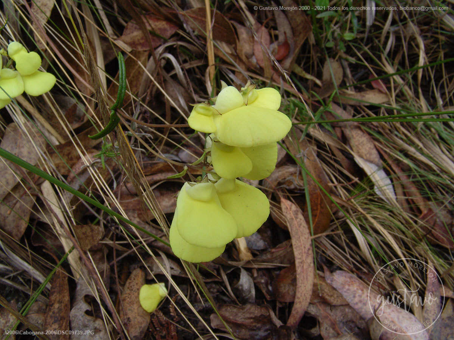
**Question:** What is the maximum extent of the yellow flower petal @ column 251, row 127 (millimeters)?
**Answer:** 26 millimeters

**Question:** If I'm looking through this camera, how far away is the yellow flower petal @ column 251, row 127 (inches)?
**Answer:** 4.6 inches

